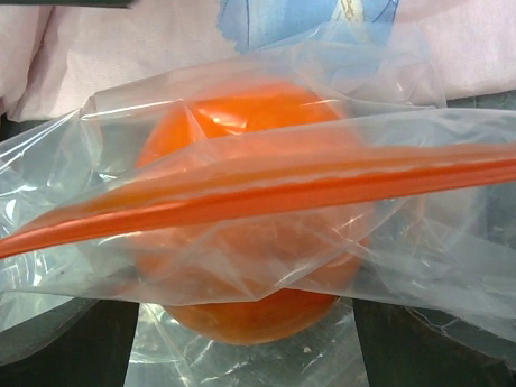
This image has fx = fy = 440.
The Euclidean distance from the gripper fingertips to the orange-red zip strip at x=285, y=183 is 2.5 inches.
